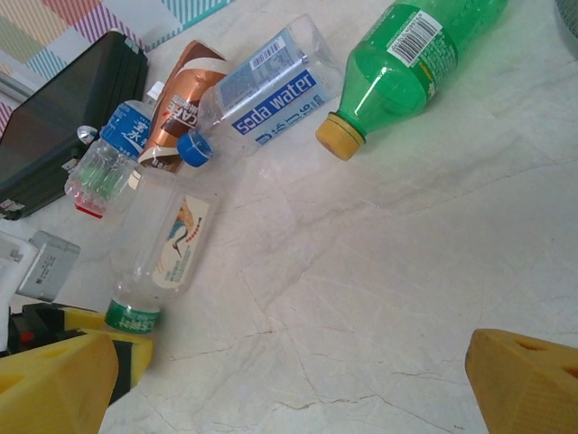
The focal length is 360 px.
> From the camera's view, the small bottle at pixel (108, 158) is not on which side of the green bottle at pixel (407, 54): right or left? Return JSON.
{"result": "right"}
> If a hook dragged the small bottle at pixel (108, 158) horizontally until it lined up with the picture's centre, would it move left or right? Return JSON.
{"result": "right"}
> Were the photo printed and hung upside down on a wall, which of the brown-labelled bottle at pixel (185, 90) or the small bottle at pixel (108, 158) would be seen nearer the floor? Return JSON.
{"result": "the brown-labelled bottle"}
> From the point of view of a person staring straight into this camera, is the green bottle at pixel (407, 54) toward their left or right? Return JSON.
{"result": "left"}
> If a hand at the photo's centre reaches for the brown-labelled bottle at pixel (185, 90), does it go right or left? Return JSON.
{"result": "left"}
